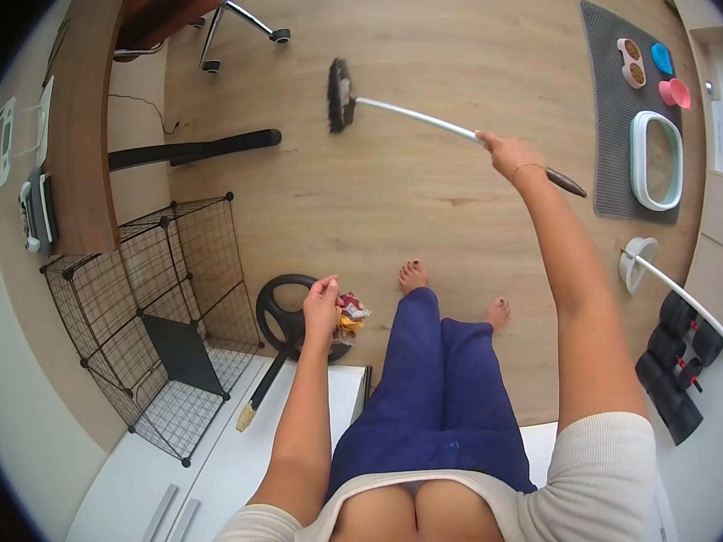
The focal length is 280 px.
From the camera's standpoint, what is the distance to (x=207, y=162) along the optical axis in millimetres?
920

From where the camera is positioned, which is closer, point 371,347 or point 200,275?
point 200,275

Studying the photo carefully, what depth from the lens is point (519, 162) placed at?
333mm

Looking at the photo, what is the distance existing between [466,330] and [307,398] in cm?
70.0

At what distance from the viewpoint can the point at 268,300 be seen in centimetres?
112.6

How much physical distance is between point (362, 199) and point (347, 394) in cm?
69.0

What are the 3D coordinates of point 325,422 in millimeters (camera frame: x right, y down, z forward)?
(-58, 225, 371)

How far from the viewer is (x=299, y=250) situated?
3.306 ft

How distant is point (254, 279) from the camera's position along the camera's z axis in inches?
43.02

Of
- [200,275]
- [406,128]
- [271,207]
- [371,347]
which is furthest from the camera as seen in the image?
[371,347]

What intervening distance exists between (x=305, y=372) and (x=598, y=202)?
3.520ft

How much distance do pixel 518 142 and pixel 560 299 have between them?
256 mm

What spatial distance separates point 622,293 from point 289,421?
4.326 ft

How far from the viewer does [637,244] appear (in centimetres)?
66.0

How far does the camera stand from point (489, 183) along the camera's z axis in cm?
81.1

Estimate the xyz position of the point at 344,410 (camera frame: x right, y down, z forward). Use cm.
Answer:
(-6.3, 46.9, 85.3)

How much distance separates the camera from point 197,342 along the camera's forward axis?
0.836 m

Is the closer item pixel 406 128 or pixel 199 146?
pixel 406 128

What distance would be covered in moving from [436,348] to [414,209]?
45.3 centimetres

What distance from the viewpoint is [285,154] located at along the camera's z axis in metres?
0.873

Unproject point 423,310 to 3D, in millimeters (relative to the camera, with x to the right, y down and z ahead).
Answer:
(184, 120, 812)

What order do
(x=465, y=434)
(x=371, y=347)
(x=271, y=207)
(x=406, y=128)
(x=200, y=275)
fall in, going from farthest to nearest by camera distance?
(x=371, y=347), (x=271, y=207), (x=200, y=275), (x=406, y=128), (x=465, y=434)
